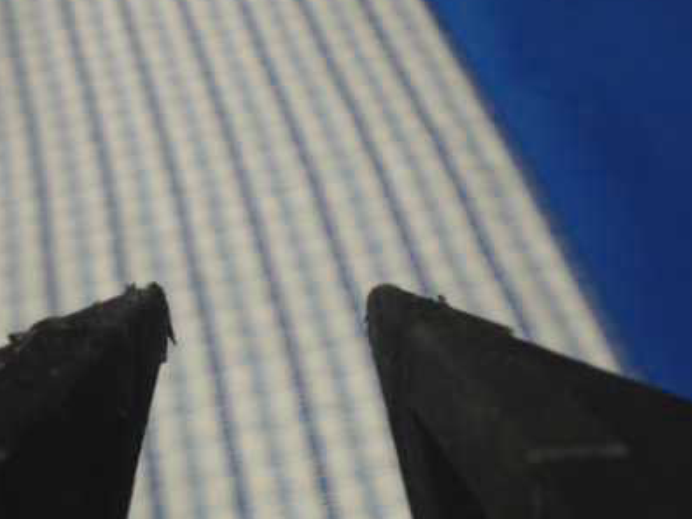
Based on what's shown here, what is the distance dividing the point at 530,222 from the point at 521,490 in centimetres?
34.8

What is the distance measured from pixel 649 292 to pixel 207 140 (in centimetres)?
18.4

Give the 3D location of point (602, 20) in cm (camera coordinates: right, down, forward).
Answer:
(11.3, -10.6, 51.2)

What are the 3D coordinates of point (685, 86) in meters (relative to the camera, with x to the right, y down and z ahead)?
(0.141, -0.072, 0.483)

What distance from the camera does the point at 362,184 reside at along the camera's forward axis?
45.1cm

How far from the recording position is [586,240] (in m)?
0.431

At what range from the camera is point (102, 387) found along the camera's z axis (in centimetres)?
11.2

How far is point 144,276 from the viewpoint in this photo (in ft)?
1.387

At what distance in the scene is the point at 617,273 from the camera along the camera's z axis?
0.421m

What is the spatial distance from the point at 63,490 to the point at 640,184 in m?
0.376

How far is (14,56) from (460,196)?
0.213 m

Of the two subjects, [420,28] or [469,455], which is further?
[420,28]

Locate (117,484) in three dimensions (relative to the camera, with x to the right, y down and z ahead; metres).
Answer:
(-0.026, 0.026, 0.127)

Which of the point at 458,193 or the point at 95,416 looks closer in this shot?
the point at 95,416

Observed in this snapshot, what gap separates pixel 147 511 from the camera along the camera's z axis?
362 mm

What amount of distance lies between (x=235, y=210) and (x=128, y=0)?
0.145 meters

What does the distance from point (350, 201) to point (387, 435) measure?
0.106 meters

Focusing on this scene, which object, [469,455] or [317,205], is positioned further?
[317,205]

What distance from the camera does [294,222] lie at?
0.439 m

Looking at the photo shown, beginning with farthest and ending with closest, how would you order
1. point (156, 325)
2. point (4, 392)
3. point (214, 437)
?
point (214, 437)
point (156, 325)
point (4, 392)

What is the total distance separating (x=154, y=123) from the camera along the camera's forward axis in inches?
18.70

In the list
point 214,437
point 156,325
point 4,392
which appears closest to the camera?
point 4,392

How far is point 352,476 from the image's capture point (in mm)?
369
